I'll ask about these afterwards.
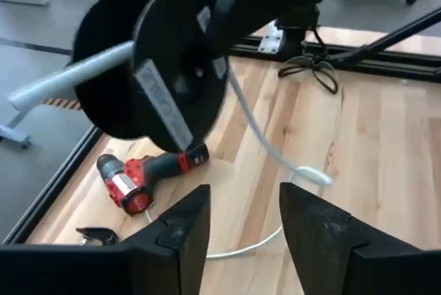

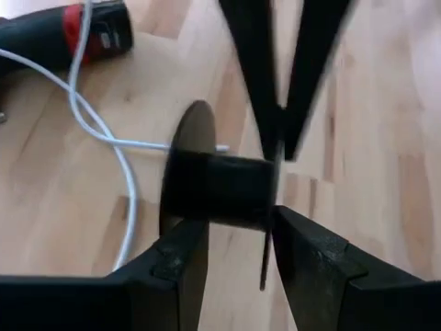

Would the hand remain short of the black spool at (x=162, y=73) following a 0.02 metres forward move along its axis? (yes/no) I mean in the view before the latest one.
No
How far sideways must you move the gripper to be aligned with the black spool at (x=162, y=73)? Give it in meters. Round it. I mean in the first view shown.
0.03 metres to the left
